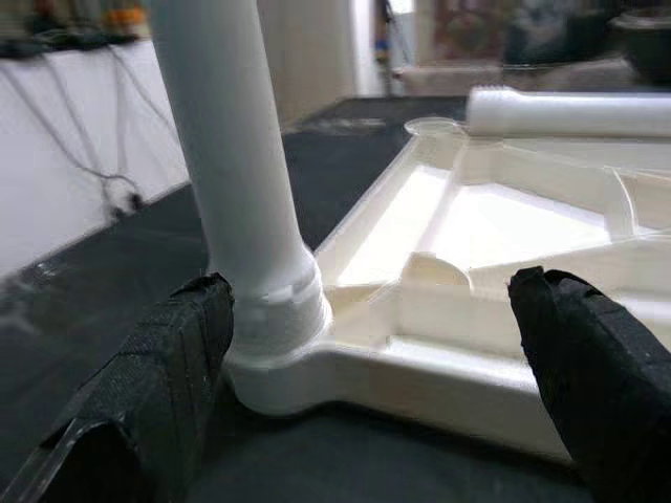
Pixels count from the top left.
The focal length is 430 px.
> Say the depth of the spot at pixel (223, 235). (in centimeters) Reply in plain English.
In this image, the depth of the spot at pixel (223, 235) is roughly 15.5 cm.
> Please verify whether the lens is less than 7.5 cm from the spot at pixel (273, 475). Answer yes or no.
No.
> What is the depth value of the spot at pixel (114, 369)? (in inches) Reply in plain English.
Seen from the camera, the spot at pixel (114, 369) lies at a depth of 2.6 in.
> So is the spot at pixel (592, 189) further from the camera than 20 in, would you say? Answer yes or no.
No.
